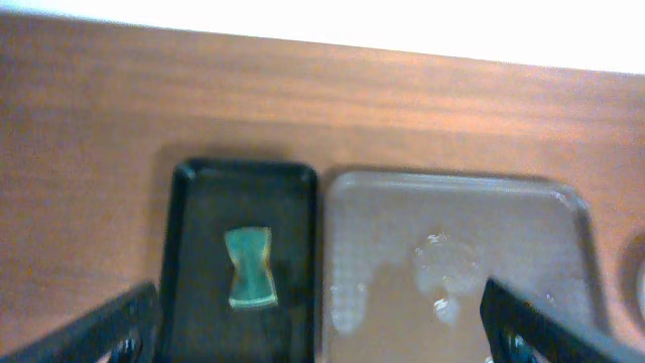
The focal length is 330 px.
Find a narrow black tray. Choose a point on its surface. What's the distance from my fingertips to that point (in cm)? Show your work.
Where the fingertips would meet: at (319, 298), depth ≈ 9.5 cm
Narrow black tray: at (232, 195), depth ≈ 45.3 cm
Forward = object depth - fingertip depth = 45.3 - 9.5 = 35.8 cm
Right of the fingertips ≈ -12.5 cm
Down from the fingertips ≈ -1.6 cm
Straight-line distance = sqrt(forward^2 + right^2 + down^2) = sqrt(35.8^2 + (-12.5)^2 + (-1.6)^2) = 38.0 cm
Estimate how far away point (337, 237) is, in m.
0.459
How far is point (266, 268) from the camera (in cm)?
42.0
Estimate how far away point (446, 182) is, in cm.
49.9
